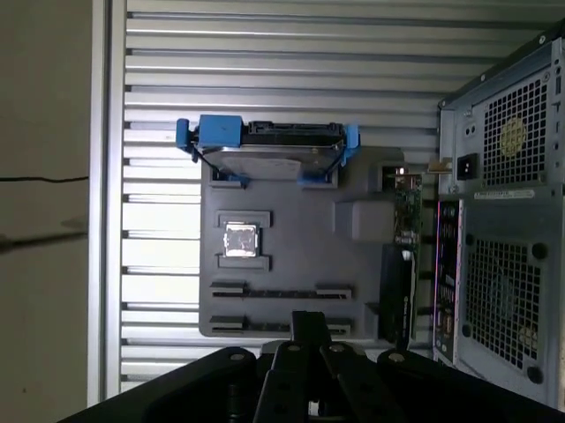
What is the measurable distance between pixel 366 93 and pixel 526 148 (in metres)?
0.17

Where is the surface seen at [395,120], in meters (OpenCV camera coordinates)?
(0.122, -0.103, 0.377)

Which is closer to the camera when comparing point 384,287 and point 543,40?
point 543,40

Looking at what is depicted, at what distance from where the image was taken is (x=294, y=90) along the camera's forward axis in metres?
0.38

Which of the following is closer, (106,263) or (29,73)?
(106,263)

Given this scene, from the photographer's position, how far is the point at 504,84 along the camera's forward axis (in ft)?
0.92

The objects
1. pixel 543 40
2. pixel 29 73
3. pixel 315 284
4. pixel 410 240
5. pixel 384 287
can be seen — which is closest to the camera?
pixel 543 40

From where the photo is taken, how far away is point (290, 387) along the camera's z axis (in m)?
0.09

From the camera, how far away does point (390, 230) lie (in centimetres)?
23.5

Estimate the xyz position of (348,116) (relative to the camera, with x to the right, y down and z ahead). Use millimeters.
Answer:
(70, -107, 377)

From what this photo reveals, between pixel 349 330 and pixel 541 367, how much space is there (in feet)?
0.58

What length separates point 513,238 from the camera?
25.1 centimetres

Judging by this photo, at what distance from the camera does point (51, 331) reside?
3.976ft

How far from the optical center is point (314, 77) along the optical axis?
376 millimetres

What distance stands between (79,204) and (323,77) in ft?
3.67

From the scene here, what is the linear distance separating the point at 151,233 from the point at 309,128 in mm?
235

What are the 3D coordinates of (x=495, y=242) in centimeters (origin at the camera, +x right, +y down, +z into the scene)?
(16.7, 2.2, 27.2)

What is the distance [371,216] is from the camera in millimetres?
234

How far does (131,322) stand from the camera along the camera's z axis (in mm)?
381

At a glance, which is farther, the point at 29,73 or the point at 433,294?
the point at 29,73

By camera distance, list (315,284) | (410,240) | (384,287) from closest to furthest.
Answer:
(410,240) < (384,287) < (315,284)

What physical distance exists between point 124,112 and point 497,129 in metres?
0.37

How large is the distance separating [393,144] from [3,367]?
1516mm
